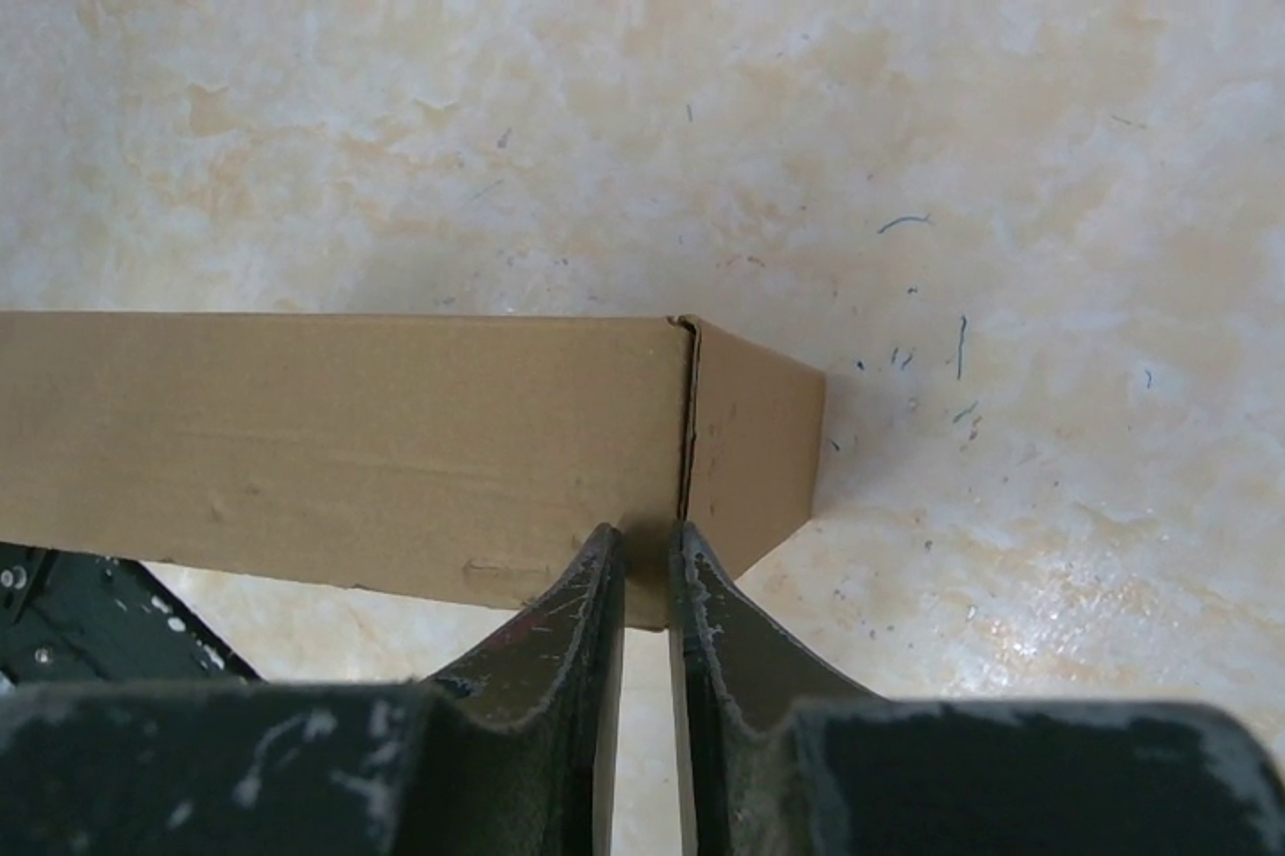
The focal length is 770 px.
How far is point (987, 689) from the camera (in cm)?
29.9
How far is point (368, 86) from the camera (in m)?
0.387
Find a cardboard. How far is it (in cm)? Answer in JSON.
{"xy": [388, 453], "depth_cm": 16.3}
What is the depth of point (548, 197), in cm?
35.6
